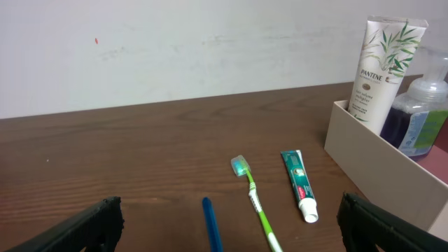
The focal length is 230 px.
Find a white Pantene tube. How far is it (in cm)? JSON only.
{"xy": [394, 33], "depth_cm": 25.9}
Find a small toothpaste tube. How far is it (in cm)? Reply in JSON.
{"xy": [291, 156], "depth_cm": 36.7}
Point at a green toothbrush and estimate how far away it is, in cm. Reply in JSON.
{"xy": [240, 165], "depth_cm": 36.3}
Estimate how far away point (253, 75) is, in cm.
61.9
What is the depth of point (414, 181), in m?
0.227
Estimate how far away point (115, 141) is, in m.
0.466
